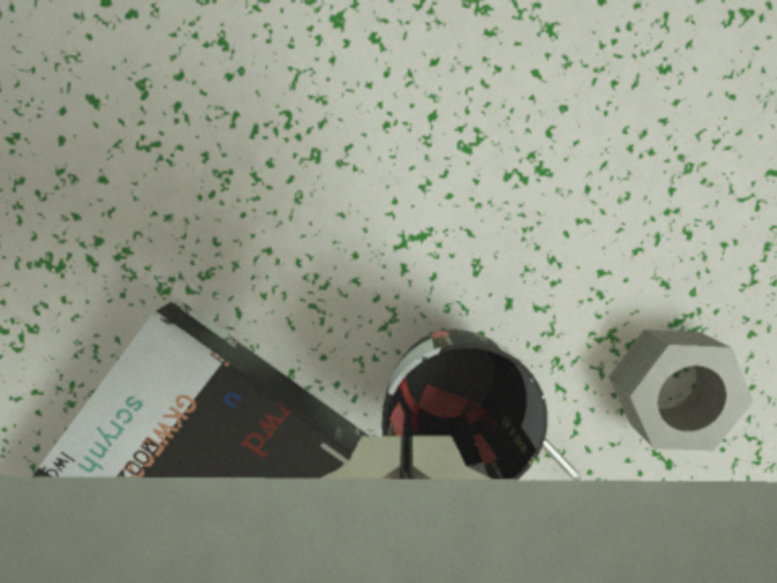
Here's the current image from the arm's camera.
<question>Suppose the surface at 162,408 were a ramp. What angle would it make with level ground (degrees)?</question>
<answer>0</answer>
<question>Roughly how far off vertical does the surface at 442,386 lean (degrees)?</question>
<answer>90</answer>
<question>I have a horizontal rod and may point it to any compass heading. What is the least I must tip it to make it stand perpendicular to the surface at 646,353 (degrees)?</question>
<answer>0</answer>
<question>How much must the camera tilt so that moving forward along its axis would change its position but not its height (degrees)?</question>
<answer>79</answer>
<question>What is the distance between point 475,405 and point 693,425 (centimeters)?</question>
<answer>7.9</answer>
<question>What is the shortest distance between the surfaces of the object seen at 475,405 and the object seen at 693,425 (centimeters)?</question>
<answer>3.9</answer>
